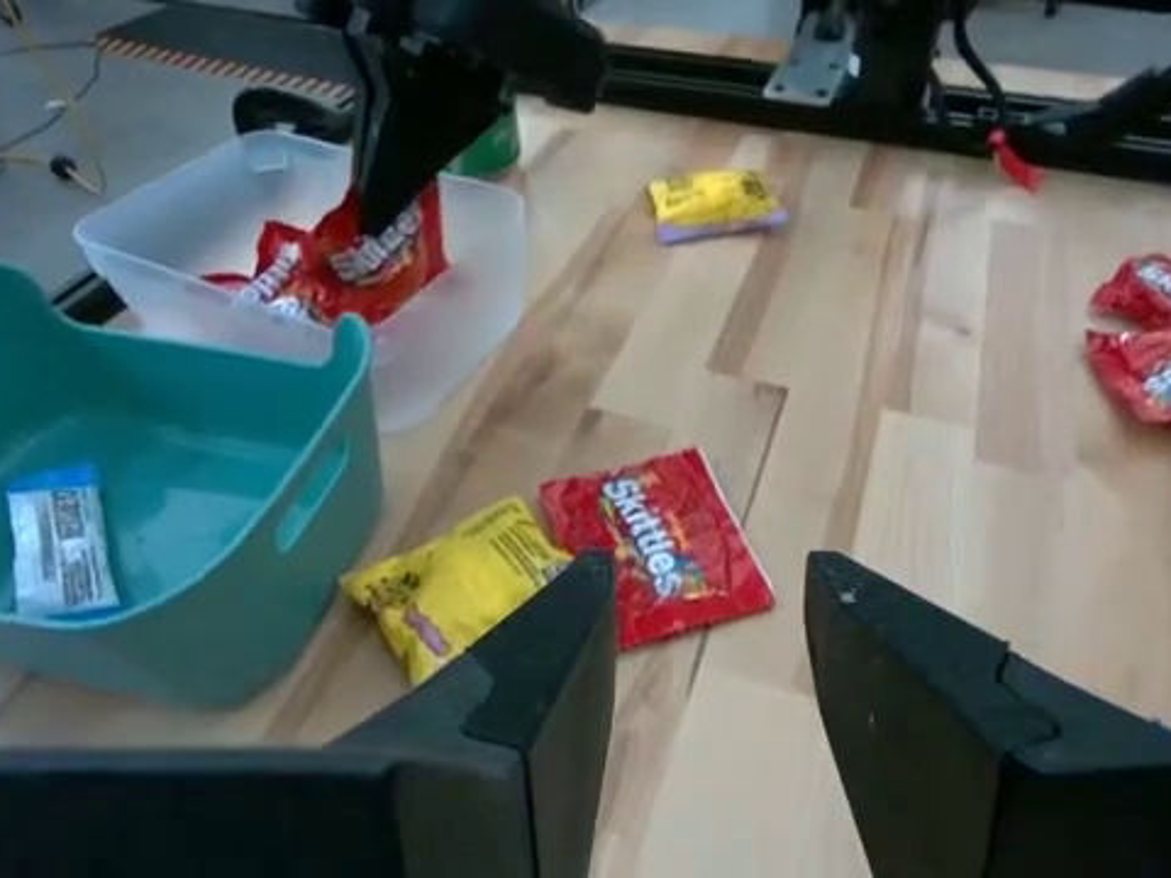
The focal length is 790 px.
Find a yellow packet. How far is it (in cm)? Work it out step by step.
Pixel: (442, 593)
Edge pixels: (381, 631), (534, 517)
Size in pixels = sqrt((534 - 381)^2 + (631 - 517)^2) = 191 px
True size: about 6.9 cm
Depth = focal length * true size / size in pixels = 790 * 6.9 / 191 = 28.5 cm
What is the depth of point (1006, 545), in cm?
31.6
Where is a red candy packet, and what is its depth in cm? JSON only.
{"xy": [647, 513], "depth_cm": 32.0}
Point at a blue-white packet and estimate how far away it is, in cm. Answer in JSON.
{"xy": [62, 574], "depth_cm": 28.4}
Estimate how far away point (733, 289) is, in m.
0.440
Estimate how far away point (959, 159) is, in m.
0.545
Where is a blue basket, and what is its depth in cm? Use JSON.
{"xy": [8, 393], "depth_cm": 34.0}
